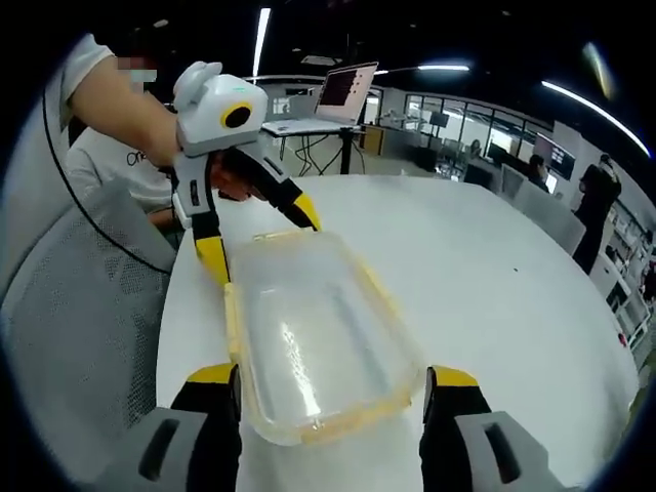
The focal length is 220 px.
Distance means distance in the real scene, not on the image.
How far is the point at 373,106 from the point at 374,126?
1.43m

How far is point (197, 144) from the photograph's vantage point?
5.37 inches

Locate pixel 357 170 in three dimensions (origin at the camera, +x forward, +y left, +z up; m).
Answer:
(3.161, -0.446, 1.438)

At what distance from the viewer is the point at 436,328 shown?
219 millimetres

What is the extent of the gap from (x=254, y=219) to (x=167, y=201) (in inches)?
17.41

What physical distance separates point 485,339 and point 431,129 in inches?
215.71

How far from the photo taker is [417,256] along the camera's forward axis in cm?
32.3

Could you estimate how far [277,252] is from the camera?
20.8cm

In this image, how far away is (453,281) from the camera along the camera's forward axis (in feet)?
0.93

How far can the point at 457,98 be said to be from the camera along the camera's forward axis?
11.455 feet

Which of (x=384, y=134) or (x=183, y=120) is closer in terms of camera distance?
(x=183, y=120)

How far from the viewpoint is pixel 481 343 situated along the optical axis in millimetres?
200

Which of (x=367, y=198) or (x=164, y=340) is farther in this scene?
(x=367, y=198)

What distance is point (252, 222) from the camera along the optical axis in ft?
1.19

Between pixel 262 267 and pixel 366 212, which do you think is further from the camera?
pixel 366 212

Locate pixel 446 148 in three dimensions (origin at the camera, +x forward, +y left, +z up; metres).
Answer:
(3.984, -2.736, 2.660)

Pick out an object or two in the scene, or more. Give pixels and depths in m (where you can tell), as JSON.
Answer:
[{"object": "laptop", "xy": [342, 93], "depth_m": 0.573}, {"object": "container", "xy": [313, 339]}]

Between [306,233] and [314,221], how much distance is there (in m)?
0.01
